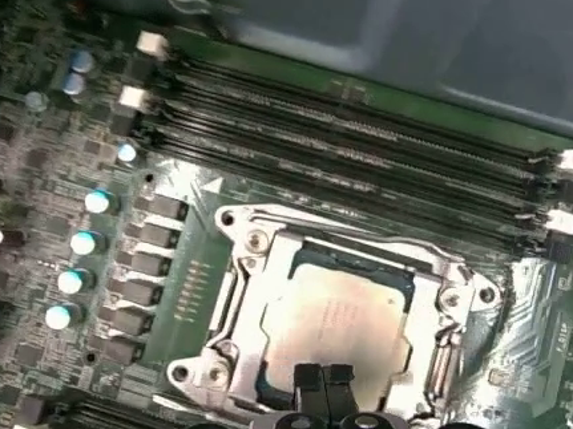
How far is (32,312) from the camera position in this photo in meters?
0.188

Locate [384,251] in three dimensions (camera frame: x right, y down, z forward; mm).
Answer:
(34, 13, 184)

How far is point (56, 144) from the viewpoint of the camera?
0.192 m

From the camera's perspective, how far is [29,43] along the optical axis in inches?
7.70

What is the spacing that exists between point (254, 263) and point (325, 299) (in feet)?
0.089

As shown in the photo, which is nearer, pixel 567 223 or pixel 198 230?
pixel 567 223

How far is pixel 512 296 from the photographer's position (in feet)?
0.604

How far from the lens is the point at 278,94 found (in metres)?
0.189

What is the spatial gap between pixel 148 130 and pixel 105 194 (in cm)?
2.7

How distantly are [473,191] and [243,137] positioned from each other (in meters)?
0.084

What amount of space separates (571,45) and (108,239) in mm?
157

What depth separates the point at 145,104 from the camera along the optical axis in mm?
176

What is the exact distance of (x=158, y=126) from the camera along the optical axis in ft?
0.602

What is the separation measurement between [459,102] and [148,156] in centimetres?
11.4

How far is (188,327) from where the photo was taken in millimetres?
186

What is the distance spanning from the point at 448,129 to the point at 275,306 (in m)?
0.087

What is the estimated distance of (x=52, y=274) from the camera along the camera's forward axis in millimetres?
189

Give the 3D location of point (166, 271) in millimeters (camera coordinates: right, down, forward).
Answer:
(-42, 20, 187)

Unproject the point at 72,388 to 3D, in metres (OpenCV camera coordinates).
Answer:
(-0.074, 0.060, 0.185)
